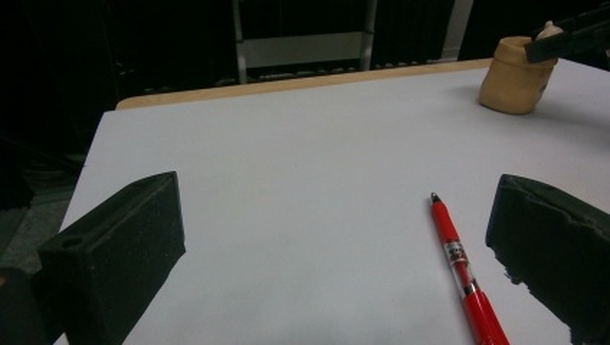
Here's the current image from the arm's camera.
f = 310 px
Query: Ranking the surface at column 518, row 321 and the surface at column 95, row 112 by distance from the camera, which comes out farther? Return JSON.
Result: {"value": "surface at column 95, row 112"}
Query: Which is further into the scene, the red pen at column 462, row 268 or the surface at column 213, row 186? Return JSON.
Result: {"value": "surface at column 213, row 186"}
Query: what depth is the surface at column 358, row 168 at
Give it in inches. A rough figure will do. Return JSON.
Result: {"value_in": 12}
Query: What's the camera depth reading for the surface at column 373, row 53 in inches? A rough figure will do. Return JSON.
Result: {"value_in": 101}
